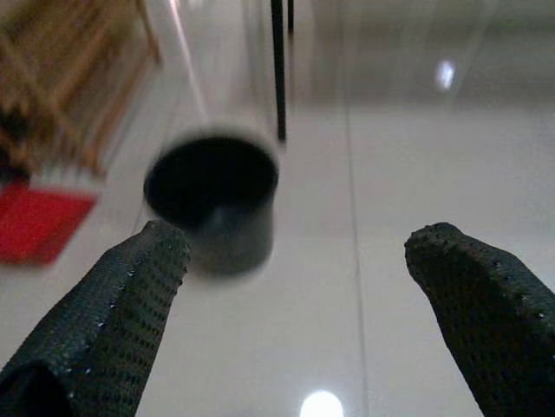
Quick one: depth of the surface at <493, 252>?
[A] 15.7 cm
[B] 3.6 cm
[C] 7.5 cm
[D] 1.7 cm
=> [C] 7.5 cm
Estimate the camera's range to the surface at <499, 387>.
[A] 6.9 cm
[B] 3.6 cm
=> [A] 6.9 cm
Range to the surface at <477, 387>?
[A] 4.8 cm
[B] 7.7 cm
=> [B] 7.7 cm
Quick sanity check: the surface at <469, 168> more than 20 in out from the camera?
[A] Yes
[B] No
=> [A] Yes
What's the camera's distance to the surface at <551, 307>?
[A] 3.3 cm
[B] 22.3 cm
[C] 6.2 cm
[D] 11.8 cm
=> [C] 6.2 cm
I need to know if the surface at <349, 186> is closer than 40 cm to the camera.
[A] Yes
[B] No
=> [B] No
